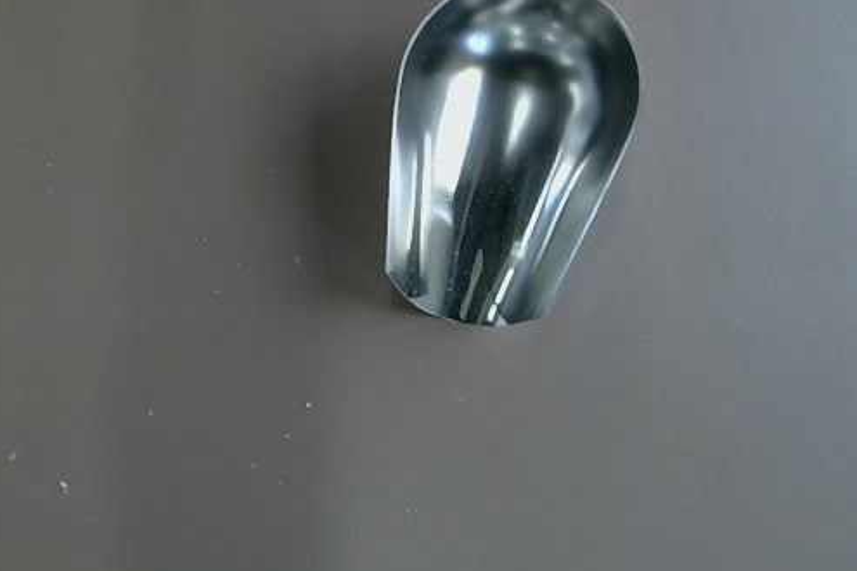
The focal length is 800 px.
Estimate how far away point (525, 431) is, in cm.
34.3
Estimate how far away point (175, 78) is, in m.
0.38
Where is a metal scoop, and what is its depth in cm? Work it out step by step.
Location: (513, 172)
Endpoints: (413, 35), (634, 51)
Apparent span = sqrt((634 - 413)^2 + (51 - 35)^2) = 222 px
Physical span ≈ 8.9 cm
Distance = focal length * physical span / apparent span = 800 * 8.9 / 222 = 32.1 cm
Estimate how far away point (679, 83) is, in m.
0.36
